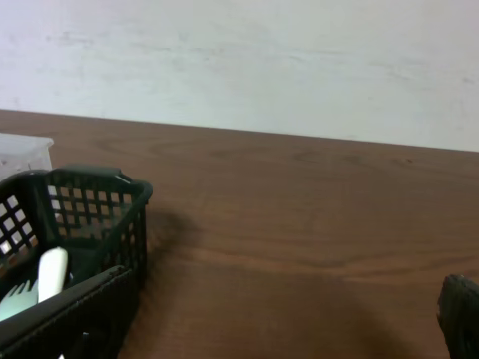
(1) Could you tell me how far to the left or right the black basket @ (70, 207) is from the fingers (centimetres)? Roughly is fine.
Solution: Around 21 cm left.
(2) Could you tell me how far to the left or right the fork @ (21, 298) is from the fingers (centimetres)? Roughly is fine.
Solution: Around 21 cm left.
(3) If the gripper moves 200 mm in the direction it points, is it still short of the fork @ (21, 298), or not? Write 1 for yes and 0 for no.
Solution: 0
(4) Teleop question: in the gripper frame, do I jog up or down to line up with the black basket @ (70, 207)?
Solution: Move down.
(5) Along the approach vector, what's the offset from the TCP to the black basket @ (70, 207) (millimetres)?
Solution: Approx. 198 mm.
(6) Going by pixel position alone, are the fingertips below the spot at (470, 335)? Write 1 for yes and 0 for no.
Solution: 0.
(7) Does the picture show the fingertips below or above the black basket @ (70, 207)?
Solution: In the picture, the fingertips are below the black basket @ (70, 207).
